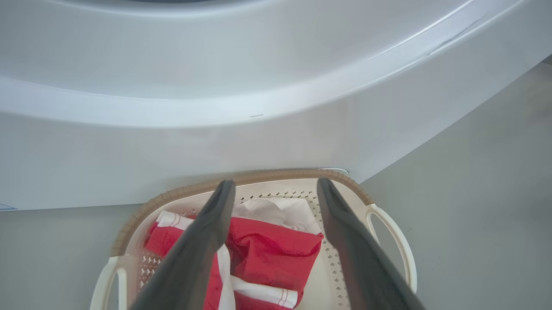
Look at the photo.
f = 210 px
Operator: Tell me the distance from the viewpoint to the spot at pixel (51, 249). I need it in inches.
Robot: 11.7in.
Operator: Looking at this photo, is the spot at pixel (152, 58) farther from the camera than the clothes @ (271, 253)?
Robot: No.
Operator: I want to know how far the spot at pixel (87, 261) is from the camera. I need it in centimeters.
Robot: 30.4cm.
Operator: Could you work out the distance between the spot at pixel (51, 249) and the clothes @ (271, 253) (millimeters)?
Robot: 336mm.
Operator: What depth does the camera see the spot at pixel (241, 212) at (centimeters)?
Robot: 30.0cm.
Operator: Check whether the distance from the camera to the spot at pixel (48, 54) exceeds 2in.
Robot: Yes.
